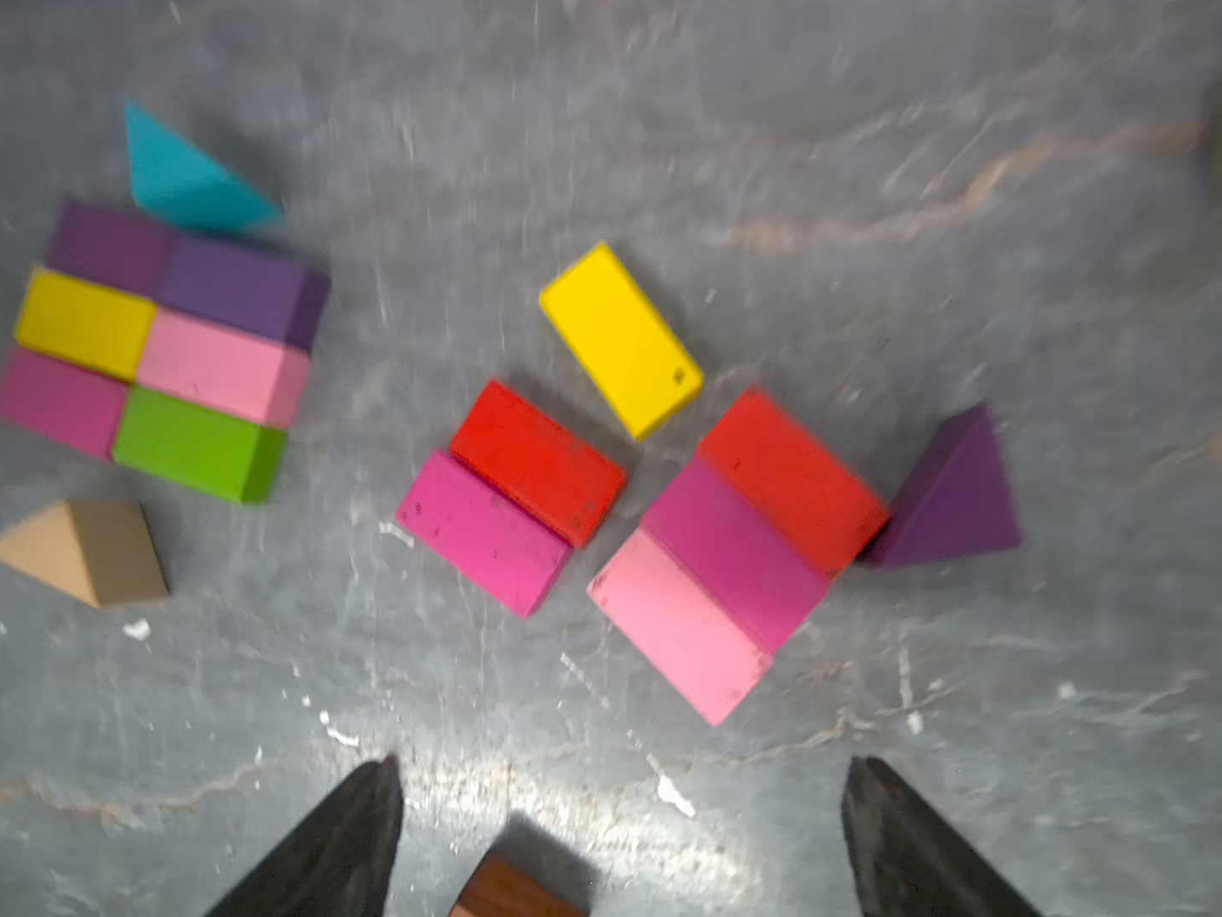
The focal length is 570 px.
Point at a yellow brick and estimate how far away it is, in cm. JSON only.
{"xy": [621, 338], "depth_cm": 20.1}
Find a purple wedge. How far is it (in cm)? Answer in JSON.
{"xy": [950, 497], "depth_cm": 17.0}
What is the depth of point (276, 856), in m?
0.070
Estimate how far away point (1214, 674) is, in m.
0.181
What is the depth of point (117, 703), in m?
0.229
